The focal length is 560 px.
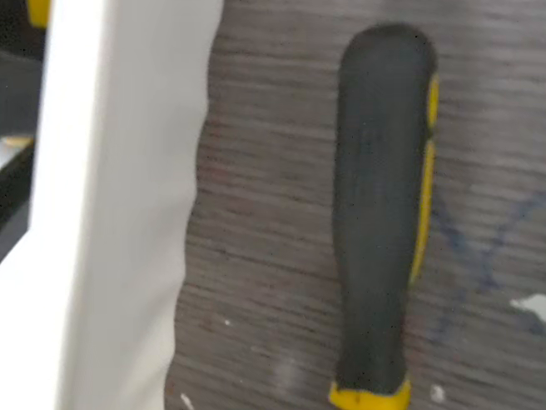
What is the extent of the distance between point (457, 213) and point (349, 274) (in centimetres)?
2.3

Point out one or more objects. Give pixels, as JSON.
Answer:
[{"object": "storage box", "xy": [120, 162]}]

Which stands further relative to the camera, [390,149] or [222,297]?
[222,297]

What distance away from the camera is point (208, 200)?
0.378 feet

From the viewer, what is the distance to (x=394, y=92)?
0.088m

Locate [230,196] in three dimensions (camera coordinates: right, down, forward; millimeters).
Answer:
(-9, -2, 114)

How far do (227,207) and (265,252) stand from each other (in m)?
0.011

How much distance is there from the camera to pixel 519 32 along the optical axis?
99mm

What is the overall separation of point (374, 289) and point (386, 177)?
1.7 cm

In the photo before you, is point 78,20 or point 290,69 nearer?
point 78,20

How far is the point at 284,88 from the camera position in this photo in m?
0.109

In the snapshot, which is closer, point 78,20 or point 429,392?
point 78,20

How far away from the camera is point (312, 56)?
0.107 metres

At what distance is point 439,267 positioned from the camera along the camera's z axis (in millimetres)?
106

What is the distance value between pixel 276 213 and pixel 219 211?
12 mm

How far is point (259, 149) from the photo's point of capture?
11.1 centimetres

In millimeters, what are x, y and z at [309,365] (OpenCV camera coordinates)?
(6, 30, 113)

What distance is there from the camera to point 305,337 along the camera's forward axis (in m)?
0.113
